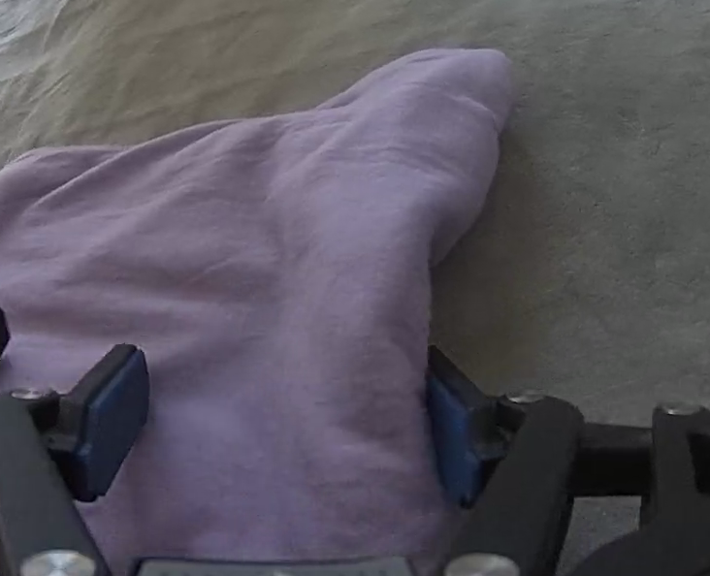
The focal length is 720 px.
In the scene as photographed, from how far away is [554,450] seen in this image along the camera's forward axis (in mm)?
84

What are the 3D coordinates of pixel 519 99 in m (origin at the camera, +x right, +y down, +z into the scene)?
(0.049, -0.054, 0.202)

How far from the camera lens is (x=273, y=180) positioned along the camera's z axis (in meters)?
0.167

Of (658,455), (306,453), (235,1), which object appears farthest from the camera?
(235,1)

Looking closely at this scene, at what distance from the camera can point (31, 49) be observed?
1.112 ft

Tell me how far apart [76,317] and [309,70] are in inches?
5.03

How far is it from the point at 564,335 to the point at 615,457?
0.071 metres

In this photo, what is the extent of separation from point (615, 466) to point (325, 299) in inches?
2.64

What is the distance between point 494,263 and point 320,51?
0.119 metres

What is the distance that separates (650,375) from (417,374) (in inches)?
2.20

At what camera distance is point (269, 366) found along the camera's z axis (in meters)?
0.142

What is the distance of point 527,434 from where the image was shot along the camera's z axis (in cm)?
8.8

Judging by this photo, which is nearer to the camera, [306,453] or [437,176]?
[306,453]

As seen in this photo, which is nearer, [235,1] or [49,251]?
[49,251]

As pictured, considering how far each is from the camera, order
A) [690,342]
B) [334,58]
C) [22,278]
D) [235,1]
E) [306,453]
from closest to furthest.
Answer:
[306,453] < [690,342] < [22,278] < [334,58] < [235,1]

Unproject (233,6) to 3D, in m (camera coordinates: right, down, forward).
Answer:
(-0.052, -0.122, 0.294)

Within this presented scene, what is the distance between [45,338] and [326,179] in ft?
0.261

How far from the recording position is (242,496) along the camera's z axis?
0.128 m

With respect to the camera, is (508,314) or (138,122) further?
(138,122)

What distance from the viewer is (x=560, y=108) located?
19.5 cm

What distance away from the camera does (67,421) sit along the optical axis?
94mm

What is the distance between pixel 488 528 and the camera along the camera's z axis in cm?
6.8

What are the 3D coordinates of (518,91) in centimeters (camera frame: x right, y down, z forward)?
(4.9, -5.7, 20.4)
